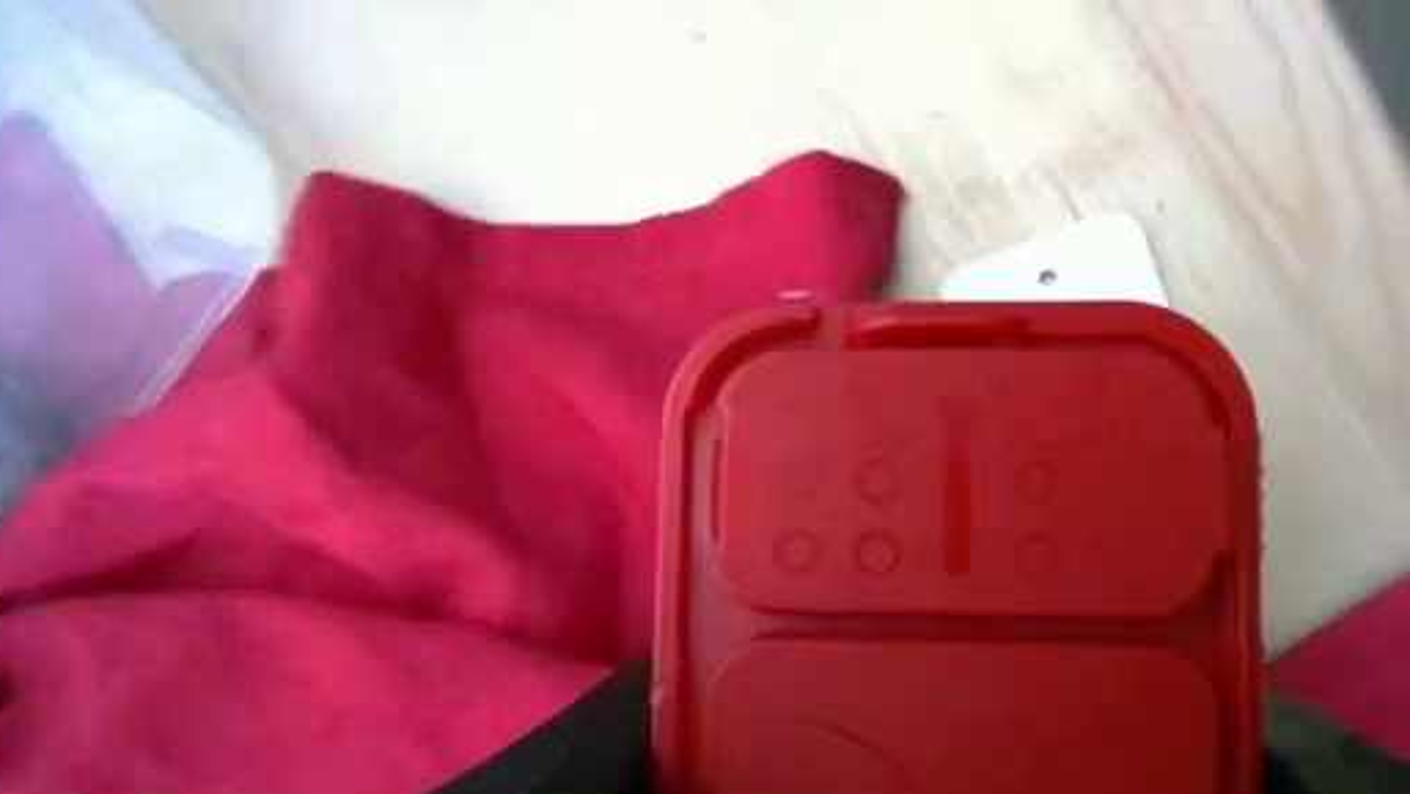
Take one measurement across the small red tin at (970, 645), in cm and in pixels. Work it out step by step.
Actual size: about 4.5 cm
Edges: (658, 645), (1257, 645)
Size in the image = 1257 - 658 = 599 px
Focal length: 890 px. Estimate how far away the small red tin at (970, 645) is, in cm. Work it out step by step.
Depth = focal length * actual size / size in the image = 890 * 4.5 / 599 = 6.7 cm
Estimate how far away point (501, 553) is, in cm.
15.5
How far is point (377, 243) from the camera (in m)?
0.16
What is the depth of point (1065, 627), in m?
0.07
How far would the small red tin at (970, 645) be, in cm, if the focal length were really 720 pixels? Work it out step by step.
Depth = focal length * actual size / size in the image = 720 * 4.5 / 599 = 5.4 cm
